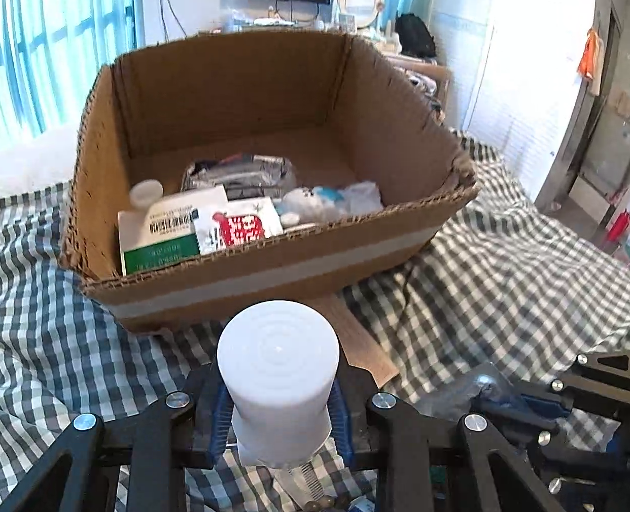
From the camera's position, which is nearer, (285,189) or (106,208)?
(106,208)

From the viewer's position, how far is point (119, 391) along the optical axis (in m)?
0.187

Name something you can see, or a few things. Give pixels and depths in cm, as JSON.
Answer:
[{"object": "cardboard box", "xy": [271, 276], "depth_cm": 18.3}, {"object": "white plastic bottle", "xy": [278, 372], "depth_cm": 7.7}]

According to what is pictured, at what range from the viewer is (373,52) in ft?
0.824

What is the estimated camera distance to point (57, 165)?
30.1cm

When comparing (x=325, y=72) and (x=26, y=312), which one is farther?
(x=325, y=72)

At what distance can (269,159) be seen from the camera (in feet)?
0.956

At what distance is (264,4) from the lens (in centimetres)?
150.1

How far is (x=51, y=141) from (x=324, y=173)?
1.459 ft

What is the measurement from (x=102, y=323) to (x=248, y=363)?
0.214 m

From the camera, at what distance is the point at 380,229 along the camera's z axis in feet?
0.602

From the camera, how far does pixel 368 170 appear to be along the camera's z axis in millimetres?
329

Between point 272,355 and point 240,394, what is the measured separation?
0.013 m

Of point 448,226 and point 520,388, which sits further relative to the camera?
point 448,226

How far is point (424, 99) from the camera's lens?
8.78 inches

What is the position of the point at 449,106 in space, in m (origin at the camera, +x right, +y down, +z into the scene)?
(1.141, -1.229, 2.213)

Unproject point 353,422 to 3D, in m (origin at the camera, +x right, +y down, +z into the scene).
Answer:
(0.011, 0.043, 0.073)

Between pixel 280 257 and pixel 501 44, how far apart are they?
245.7cm
